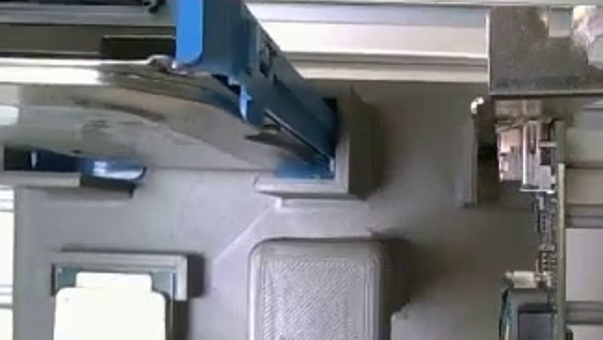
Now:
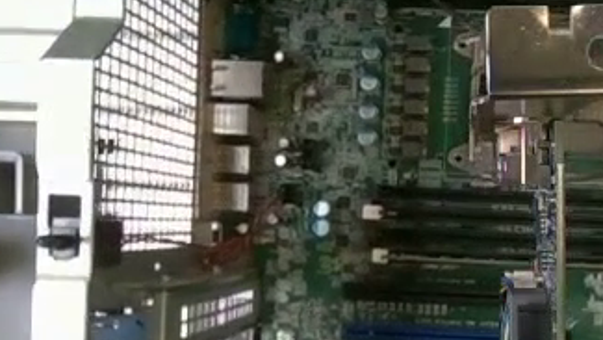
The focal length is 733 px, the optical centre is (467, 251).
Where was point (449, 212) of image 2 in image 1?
out of view
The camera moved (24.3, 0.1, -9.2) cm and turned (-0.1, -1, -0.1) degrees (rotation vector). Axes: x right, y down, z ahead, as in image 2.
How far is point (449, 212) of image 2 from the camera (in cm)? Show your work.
Match in image 1: out of view, so can't triangulate
Depth ≈ 35.7 cm
